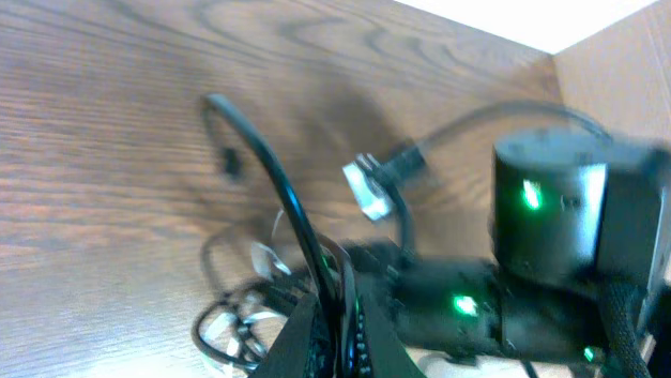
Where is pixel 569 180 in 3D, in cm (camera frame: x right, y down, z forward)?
(9.1, -0.3, 13.3)

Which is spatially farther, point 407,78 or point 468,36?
point 468,36

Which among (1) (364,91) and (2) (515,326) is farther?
(1) (364,91)

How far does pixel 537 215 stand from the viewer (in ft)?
0.474

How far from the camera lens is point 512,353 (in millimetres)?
172

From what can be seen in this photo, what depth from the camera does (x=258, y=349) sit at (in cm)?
33.0

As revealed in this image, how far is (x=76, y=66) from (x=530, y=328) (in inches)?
15.89

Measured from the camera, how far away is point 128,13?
34.8 centimetres

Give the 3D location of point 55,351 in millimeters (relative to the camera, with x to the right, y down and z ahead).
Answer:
(-217, 126, 268)

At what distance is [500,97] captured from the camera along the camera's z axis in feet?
2.179

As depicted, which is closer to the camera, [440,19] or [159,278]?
[159,278]

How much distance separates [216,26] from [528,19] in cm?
60.6

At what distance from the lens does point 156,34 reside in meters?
0.358

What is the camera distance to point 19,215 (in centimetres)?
27.4

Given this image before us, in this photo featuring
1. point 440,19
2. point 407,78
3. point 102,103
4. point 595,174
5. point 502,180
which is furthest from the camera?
point 440,19

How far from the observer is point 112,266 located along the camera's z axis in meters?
0.298

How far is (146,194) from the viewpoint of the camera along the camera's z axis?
0.323 metres

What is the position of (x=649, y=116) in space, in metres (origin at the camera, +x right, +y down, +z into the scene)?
(0.617, -0.143, 0.671)

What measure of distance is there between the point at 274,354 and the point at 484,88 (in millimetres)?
684

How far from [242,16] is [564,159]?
393mm

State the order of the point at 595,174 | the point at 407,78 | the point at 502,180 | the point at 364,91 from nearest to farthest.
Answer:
the point at 595,174 < the point at 502,180 < the point at 364,91 < the point at 407,78

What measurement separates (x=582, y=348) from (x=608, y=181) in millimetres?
83
